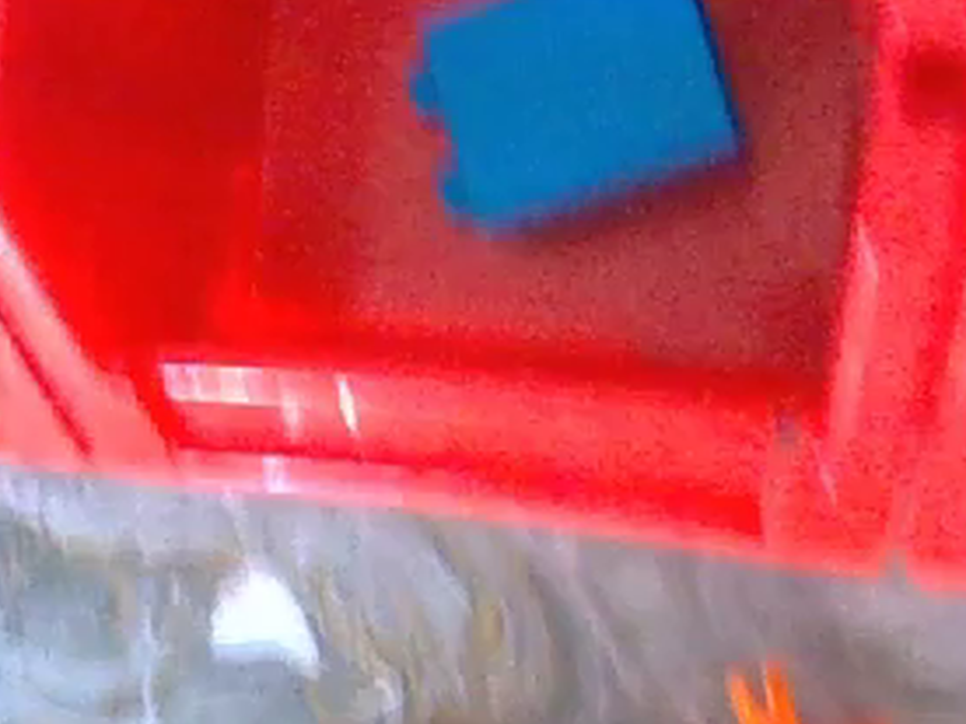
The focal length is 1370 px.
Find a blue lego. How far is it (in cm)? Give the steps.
Position in the image: (572, 78)
Edge pixels: (443, 125), (708, 37)
Apparent size = sqrt((708 - 443)^2 + (125 - 37)^2) = 279 px
Actual size ≈ 3.8 cm
Depth = focal length * actual size / apparent size = 1370 * 3.8 / 279 = 18.7 cm
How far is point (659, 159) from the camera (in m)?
0.187
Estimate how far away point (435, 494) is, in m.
0.201
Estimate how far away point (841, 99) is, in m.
0.208
